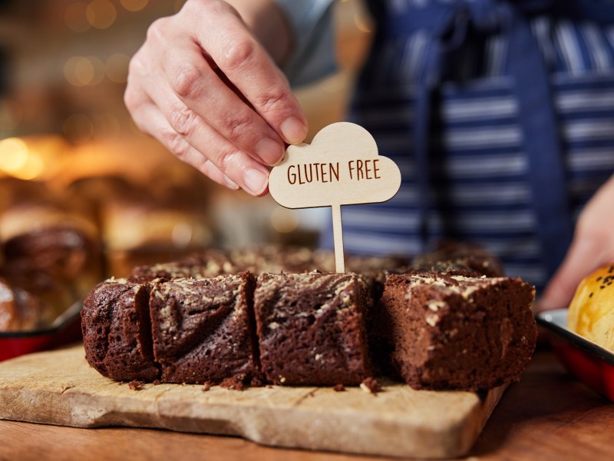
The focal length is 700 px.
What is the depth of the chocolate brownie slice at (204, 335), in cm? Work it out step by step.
Endpoints: (150, 328), (254, 328)
True span ≈ 4.9 cm
Span in the image = 254 - 150 = 104 px
Depth = focal length * true span / span in the image = 700 * 4.9 / 104 = 33.0 cm
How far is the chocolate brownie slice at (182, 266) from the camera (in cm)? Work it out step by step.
Endpoints: (126, 277), (232, 260)
True span ≈ 6.2 cm
Span in the image = sqrt((232 - 126)^2 + (277 - 260)^2) = 107 px
Depth = focal length * true span / span in the image = 700 * 6.2 / 107 = 40.6 cm
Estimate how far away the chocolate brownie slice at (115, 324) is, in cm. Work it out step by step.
Endpoints: (120, 279), (120, 380)
True span ≈ 4.9 cm
Span in the image = 380 - 279 = 101 px
Depth = focal length * true span / span in the image = 700 * 4.9 / 101 = 34.0 cm
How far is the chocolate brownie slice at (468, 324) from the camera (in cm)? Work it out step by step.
Endpoints: (380, 331), (537, 331)
True span ≈ 6.9 cm
Span in the image = 537 - 380 = 157 px
Depth = focal length * true span / span in the image = 700 * 6.9 / 157 = 30.8 cm
